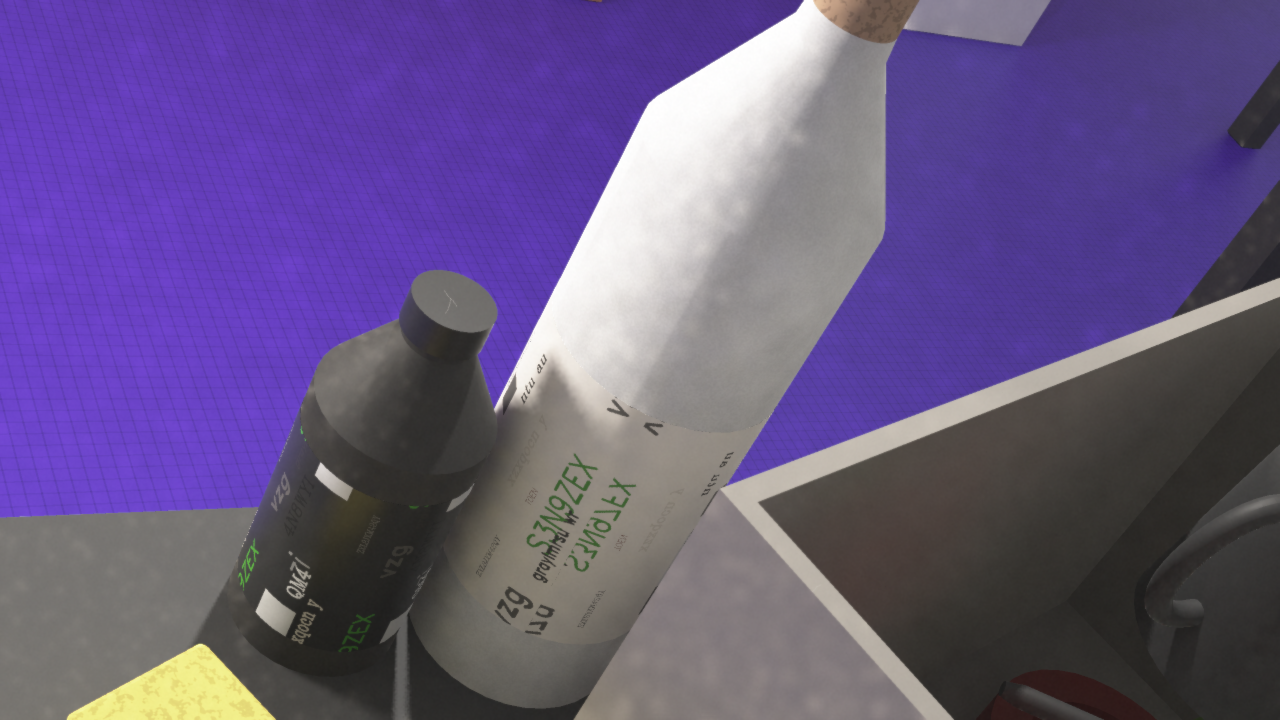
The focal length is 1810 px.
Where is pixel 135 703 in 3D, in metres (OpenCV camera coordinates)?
(-0.160, 0.109, 0.575)

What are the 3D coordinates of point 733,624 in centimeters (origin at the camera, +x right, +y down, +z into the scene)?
(2.5, 7.1, 48.8)

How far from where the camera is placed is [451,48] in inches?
89.24

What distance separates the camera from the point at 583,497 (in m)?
0.62

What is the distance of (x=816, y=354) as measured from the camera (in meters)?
2.10

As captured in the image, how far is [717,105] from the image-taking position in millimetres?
559

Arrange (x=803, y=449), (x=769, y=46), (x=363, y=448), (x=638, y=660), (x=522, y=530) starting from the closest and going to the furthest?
(x=638, y=660) → (x=769, y=46) → (x=363, y=448) → (x=522, y=530) → (x=803, y=449)

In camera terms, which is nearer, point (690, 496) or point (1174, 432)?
point (690, 496)

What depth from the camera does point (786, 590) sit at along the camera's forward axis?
472mm

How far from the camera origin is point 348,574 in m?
0.63

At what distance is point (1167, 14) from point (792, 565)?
3.20 m

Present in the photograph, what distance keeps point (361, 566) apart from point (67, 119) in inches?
53.40

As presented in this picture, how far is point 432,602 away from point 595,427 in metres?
0.12

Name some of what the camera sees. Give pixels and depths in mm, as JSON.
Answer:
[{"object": "bottle", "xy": [369, 483], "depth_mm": 603}]

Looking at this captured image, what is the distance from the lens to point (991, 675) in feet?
2.68

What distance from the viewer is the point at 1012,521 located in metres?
0.69

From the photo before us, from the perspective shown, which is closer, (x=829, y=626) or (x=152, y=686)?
(x=829, y=626)

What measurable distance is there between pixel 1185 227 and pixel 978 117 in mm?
361
